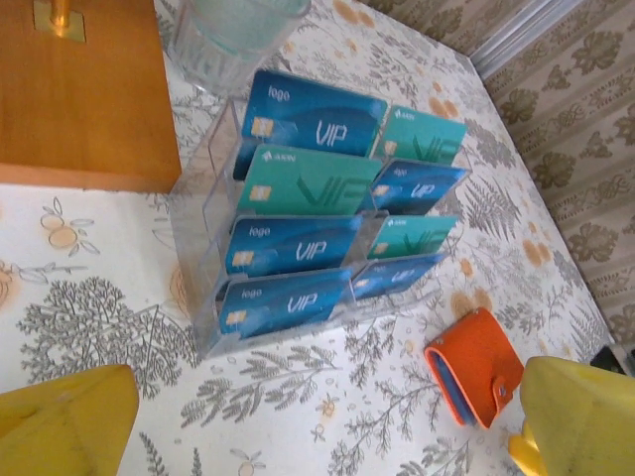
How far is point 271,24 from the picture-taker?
254 millimetres

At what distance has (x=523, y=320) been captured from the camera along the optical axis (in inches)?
17.29

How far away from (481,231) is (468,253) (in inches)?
2.19

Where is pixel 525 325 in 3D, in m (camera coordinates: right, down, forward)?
(0.232, 0.099, 0.436)

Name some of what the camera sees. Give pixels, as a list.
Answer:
- clear rack (203, 297)

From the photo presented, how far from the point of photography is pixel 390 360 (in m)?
0.297

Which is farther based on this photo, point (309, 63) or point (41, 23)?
point (309, 63)

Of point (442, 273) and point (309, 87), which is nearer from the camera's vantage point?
point (309, 87)

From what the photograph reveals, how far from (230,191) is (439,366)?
230mm

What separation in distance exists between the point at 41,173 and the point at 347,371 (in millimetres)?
218

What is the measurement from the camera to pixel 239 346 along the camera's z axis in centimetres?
23.0

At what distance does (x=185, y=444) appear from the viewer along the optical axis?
19.3cm

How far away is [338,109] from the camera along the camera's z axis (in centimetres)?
20.9

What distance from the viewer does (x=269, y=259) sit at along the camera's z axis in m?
0.211

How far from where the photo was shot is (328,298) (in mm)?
249

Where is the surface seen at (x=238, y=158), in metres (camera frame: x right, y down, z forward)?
(-0.038, -0.038, 0.180)

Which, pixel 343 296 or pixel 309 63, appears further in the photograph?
pixel 309 63

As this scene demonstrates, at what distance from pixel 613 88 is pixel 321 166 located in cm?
64.5
